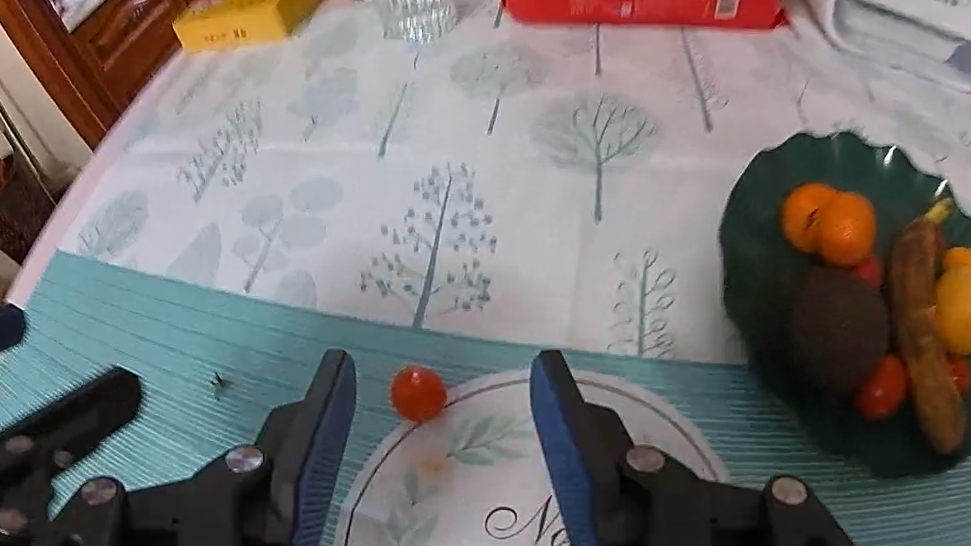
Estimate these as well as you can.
Counting pixel columns from the left edge, does the yellow box located at column 247, row 19 come after the middle column? No.
Suppose someone pokes the yellow box located at column 247, row 19 so it slides right in the picture; does it go away from the centre or toward the centre of the frame? Toward the centre.
